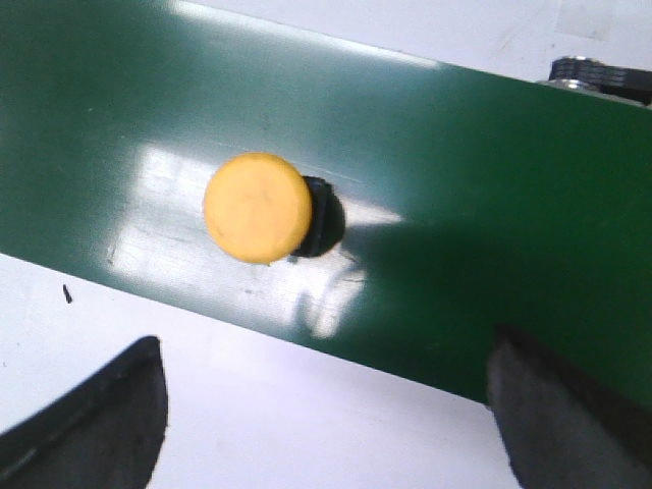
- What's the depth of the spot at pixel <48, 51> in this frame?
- Around 26 cm
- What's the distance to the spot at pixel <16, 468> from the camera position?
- Around 7 cm
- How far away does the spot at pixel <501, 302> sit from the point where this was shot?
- Around 23 cm
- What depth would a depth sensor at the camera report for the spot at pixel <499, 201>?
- Around 23 cm
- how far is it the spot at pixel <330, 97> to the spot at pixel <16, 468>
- Around 21 cm
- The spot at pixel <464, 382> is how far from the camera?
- Around 23 cm
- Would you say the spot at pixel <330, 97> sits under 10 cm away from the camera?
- No
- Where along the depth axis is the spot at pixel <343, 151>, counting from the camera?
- Around 24 cm
